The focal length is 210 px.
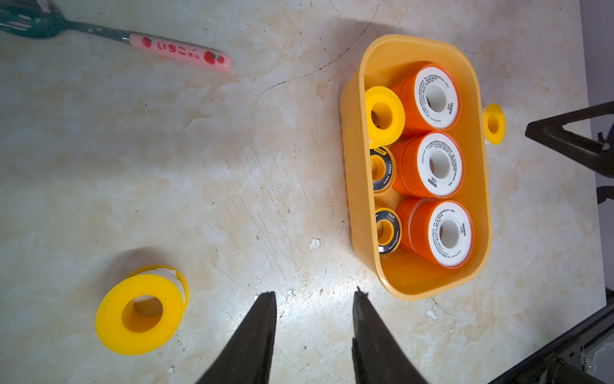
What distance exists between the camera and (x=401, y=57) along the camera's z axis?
0.781 ft

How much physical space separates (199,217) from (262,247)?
0.066 metres

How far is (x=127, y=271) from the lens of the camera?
0.181 m

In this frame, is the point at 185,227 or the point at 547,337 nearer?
the point at 185,227

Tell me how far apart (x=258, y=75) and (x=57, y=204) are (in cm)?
19.6

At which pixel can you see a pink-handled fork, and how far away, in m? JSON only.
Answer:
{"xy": [178, 49], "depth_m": 0.190}

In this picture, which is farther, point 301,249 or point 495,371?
point 495,371

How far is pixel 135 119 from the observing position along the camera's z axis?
0.186 meters

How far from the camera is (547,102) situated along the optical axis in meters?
0.396

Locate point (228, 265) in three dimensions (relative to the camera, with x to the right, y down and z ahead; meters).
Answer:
(-0.078, 0.074, 0.208)

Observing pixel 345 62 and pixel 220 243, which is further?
pixel 345 62

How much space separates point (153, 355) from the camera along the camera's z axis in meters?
0.187

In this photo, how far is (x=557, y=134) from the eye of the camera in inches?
8.74

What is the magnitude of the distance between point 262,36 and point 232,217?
178 mm

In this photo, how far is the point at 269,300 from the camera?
88 millimetres

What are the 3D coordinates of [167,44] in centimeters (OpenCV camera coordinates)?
(-12.4, -11.5, 18.7)

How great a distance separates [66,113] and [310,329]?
0.288 m

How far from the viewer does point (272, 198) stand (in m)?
0.224
